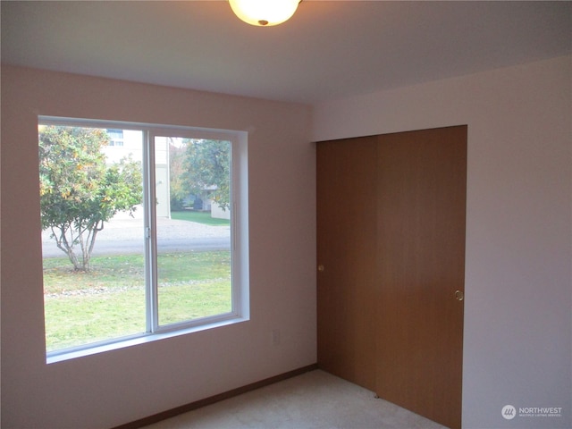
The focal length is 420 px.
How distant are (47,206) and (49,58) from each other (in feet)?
3.17

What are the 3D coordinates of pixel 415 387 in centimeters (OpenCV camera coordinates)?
(99, 133, 324)

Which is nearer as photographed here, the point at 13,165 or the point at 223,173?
the point at 13,165

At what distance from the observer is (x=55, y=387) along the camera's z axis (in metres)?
2.76

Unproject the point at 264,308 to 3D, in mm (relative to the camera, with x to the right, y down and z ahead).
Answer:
(-195, 839, 3756)

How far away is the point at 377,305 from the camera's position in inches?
138

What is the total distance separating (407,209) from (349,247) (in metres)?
0.71

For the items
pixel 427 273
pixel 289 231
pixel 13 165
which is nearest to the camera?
pixel 13 165

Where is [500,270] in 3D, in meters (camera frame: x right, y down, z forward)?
(1.37, 0.36, 2.71)

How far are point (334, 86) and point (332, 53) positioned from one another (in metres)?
0.84

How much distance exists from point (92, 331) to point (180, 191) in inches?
47.8

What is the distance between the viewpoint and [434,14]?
1.81 meters

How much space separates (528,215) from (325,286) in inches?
76.4

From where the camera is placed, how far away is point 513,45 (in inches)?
86.8

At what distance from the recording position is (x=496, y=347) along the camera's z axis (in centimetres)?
274

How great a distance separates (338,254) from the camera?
3877 mm

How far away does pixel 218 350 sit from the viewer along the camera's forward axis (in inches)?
137

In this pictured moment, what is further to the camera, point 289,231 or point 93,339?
point 289,231

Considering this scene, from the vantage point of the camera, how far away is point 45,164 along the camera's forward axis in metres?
2.81

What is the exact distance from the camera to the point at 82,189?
2.96m

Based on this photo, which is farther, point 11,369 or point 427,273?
point 427,273

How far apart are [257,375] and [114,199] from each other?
193cm

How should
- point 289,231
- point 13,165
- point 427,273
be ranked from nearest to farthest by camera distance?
point 13,165 → point 427,273 → point 289,231
